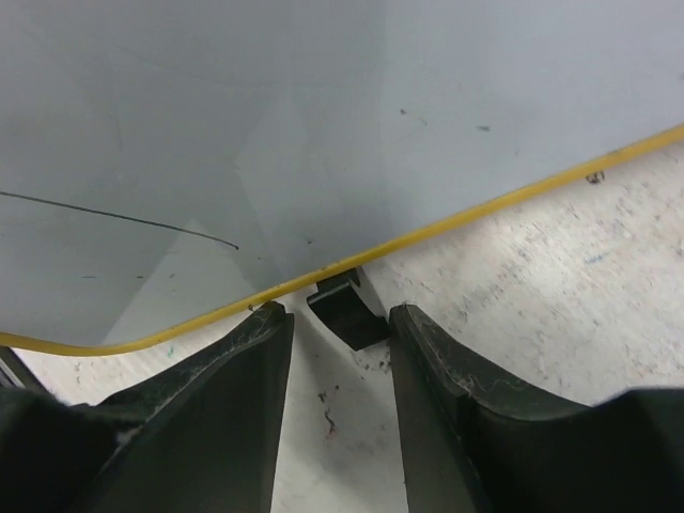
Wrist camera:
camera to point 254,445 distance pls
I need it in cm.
9.3 cm.
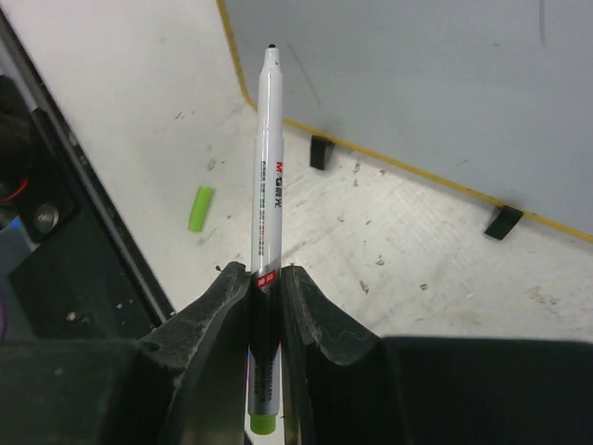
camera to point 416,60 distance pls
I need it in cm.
22.7 cm.
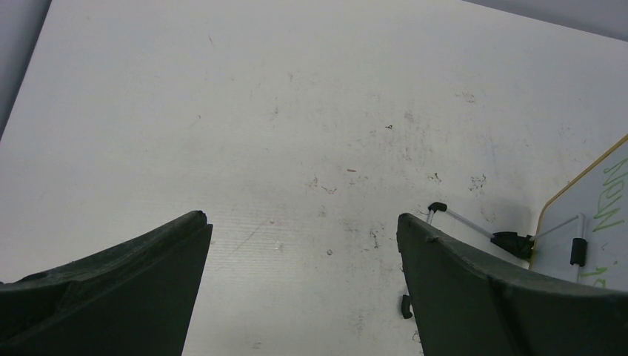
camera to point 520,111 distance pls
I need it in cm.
52.4 cm.
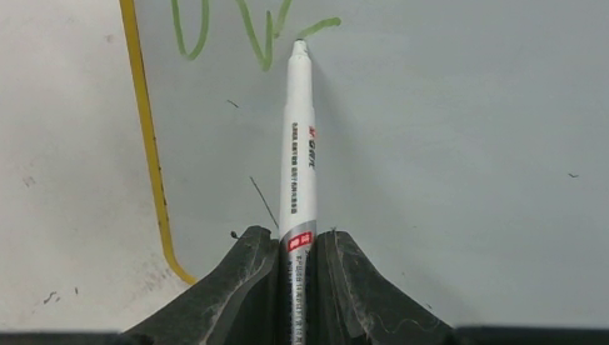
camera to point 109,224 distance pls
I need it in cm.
33.2 cm.
